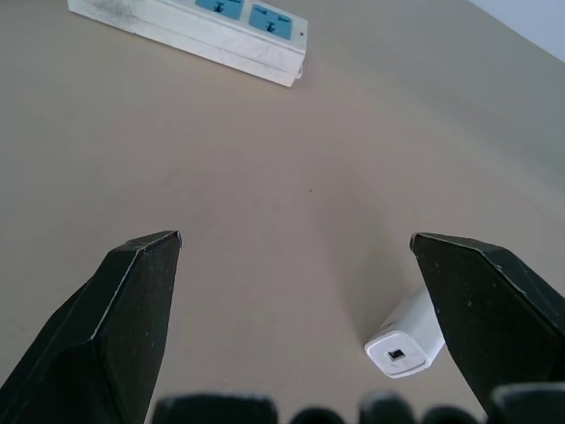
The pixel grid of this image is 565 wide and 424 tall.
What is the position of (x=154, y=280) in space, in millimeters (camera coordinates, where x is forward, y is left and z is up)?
(81, 28, -15)

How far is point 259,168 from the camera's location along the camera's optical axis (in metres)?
0.27

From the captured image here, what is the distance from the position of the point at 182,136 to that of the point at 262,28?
101 mm

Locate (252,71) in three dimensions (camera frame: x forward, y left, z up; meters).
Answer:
(0.304, 0.024, 0.113)

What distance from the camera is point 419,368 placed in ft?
0.67

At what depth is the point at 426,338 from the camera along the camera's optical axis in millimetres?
205

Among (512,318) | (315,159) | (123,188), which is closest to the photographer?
(512,318)

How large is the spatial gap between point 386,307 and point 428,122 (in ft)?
0.74

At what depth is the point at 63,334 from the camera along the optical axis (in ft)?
0.19

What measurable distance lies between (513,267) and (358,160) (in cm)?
25.1

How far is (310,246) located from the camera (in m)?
0.25

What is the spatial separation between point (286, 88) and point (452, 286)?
276 millimetres

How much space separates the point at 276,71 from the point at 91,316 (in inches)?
10.78

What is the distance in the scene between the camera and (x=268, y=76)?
30.8 cm

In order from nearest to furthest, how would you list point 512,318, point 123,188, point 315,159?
point 512,318 → point 123,188 → point 315,159

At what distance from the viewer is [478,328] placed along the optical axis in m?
0.08

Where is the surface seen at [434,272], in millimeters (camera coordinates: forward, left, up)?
(95, -37, -15)

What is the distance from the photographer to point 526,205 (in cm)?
38.3

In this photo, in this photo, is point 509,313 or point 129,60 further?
point 129,60

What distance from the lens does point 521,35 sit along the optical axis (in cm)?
61.5

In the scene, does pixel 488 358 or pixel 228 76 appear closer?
pixel 488 358

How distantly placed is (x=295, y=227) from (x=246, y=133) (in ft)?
0.27
